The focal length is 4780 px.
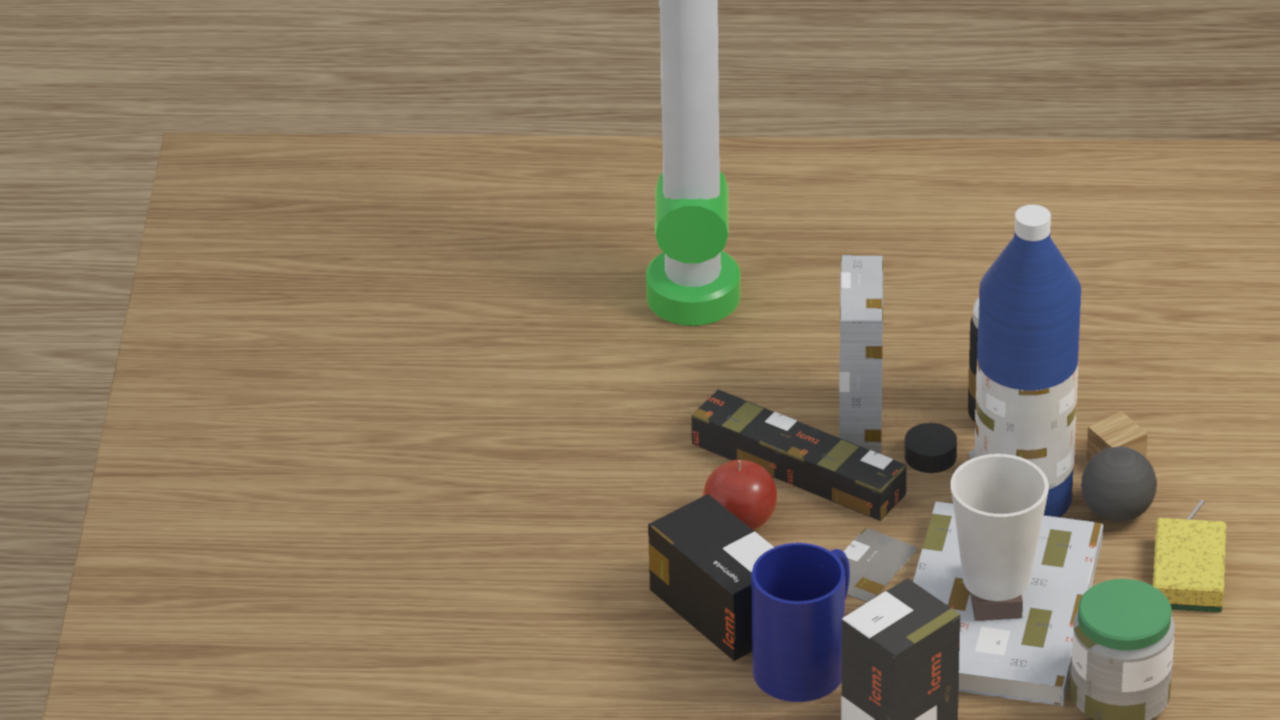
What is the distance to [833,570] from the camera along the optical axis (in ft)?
13.265

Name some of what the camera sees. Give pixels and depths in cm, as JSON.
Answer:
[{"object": "mug", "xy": [798, 620], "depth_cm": 399.9}, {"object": "card", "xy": [874, 562], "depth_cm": 419.5}]

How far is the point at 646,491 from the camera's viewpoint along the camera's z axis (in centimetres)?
428.0

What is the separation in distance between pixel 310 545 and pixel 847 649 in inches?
21.32

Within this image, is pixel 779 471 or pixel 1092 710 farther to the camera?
pixel 779 471

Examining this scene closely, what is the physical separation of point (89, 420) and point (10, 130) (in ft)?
1.980

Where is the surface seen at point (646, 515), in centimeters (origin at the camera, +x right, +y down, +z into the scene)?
(0.6, 13.8, 425.4)

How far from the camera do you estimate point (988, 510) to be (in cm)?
410.4

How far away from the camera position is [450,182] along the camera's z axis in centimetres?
465.4

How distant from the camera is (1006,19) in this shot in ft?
20.237

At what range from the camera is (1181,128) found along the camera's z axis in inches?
235.09

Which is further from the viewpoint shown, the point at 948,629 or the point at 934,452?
the point at 934,452

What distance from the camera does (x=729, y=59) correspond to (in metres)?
6.111

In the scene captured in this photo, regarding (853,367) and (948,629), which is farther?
(853,367)

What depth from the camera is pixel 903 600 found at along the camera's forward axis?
396.3 cm

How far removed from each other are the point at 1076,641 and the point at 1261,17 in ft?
7.565

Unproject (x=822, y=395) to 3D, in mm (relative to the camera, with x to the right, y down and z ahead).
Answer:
(167, 33, 4382)

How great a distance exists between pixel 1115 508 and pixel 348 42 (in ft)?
7.173
